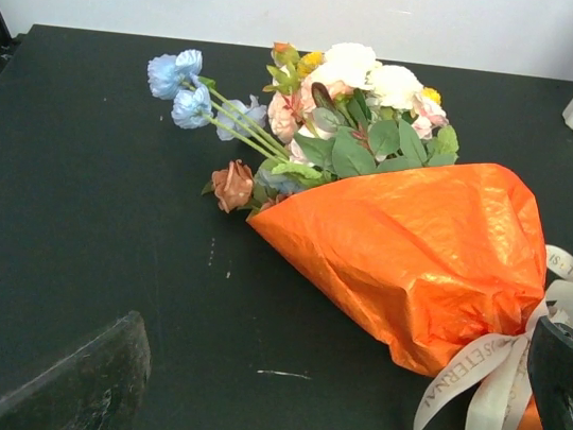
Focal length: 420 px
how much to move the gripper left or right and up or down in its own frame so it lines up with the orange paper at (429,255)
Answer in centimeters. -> 6.7 centimeters right / 10.7 centimeters down
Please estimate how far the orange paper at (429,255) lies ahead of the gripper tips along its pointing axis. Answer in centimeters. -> ~20.2 centimeters
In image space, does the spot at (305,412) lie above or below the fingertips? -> Below
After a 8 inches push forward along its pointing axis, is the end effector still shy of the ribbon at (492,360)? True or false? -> False
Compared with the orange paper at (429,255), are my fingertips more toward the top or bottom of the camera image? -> Bottom
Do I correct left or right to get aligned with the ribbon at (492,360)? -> Right
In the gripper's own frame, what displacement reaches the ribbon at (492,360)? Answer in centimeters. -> 11.1 centimeters right / 16.6 centimeters down / 15.2 centimeters forward
